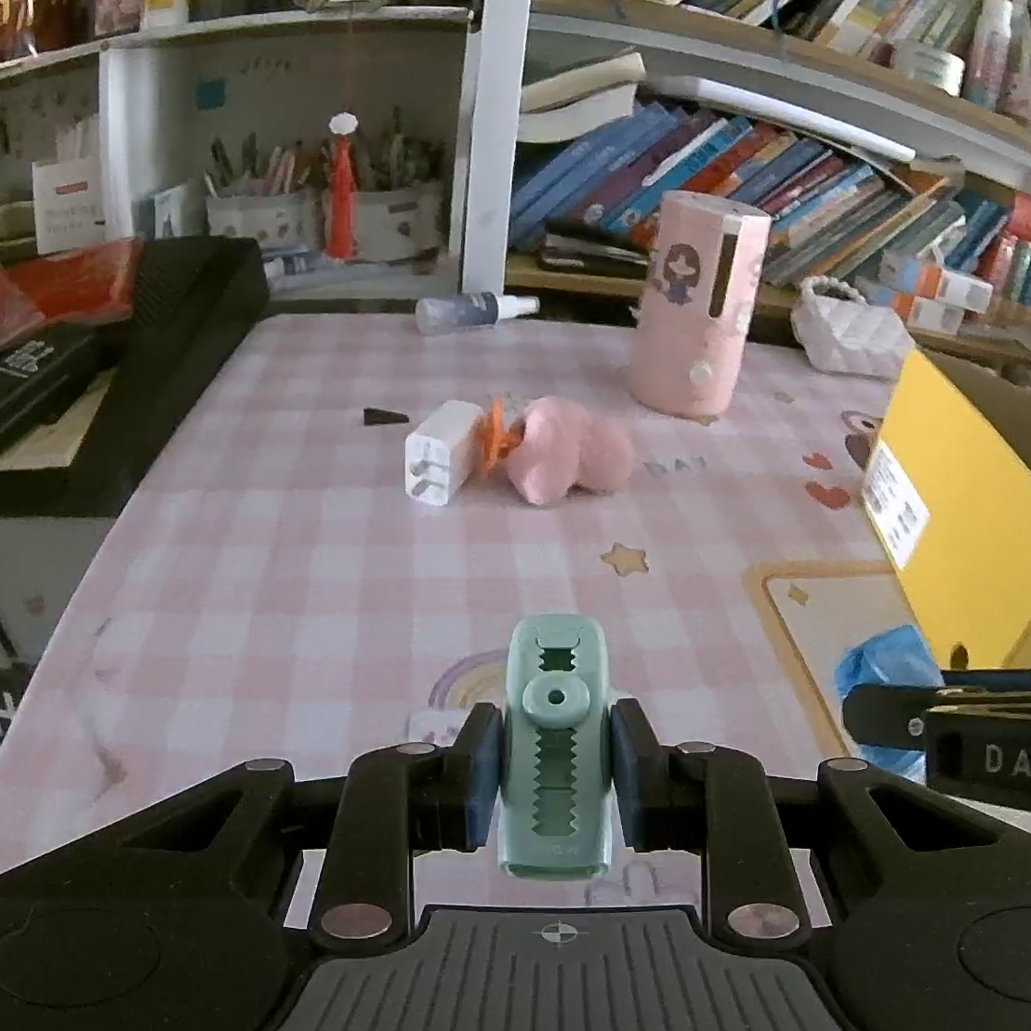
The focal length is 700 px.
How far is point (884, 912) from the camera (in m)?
0.058
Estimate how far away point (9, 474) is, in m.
0.367
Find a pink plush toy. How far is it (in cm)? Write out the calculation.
Position in the image: (567, 448)
Opposite edges: (553, 503), (590, 412)
Size in the image = sqrt((590 - 553)^2 + (503 - 412)^2) = 98 px
Physical size: about 5.9 cm
Depth = focal length * physical size / size in the image = 700 * 5.9 / 98 = 42.1 cm
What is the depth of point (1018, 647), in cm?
27.0
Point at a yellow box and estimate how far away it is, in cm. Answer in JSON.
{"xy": [1001, 577], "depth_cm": 29.0}
